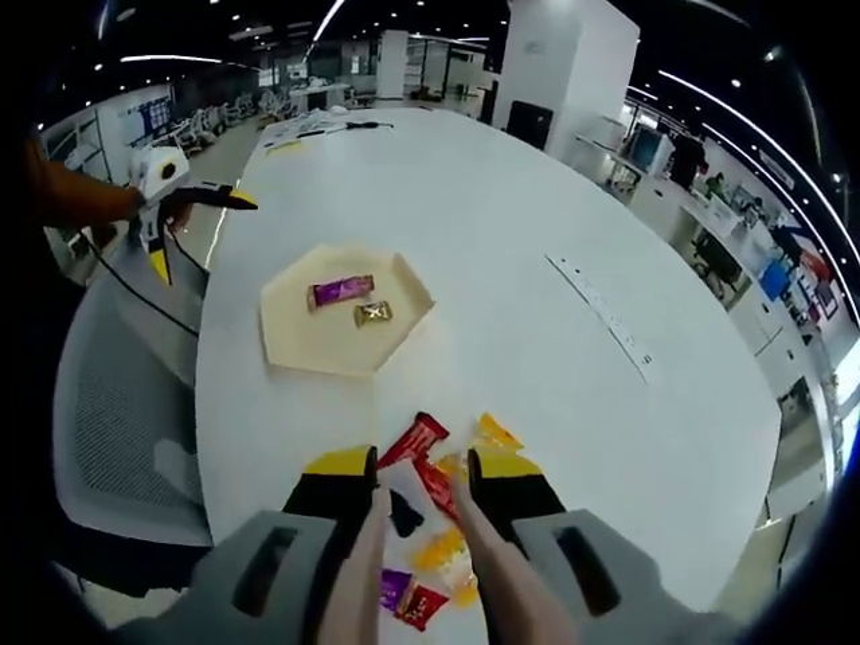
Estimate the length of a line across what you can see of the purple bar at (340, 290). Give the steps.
Physical size: about 7.9 cm
Edge pixels: (313, 297), (373, 282)
Apparent size = sqrt((373 - 313)^2 + (297 - 282)^2) = 62 px
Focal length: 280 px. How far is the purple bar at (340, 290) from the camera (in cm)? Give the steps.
Distance from the camera = focal length * physical size / apparent size = 280 * 7.9 / 62 = 35.7 cm
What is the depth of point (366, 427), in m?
0.26
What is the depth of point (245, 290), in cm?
35.9
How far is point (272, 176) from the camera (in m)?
0.63
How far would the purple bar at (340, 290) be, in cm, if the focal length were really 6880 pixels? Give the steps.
Distance from the camera = focal length * physical size / apparent size = 6880 * 7.9 / 62 = 876.6 cm
